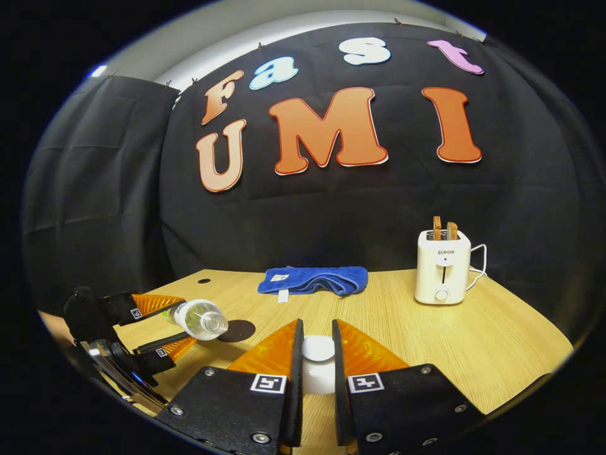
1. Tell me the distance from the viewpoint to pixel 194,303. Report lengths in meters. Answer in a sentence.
The estimated depth of pixel 194,303 from the camera is 0.185 m.
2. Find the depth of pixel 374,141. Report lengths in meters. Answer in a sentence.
From the viewpoint of this photo, pixel 374,141 is 0.482 m away.
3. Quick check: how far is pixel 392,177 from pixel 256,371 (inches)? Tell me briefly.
Straight-line distance, pixel 392,177 to pixel 256,371: 21.5 in.
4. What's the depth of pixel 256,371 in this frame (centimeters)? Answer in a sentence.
From where the picture was taken, pixel 256,371 is about 7.4 cm away.
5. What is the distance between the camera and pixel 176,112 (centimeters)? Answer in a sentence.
The depth of pixel 176,112 is 84.5 cm.
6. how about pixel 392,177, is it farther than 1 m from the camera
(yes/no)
no
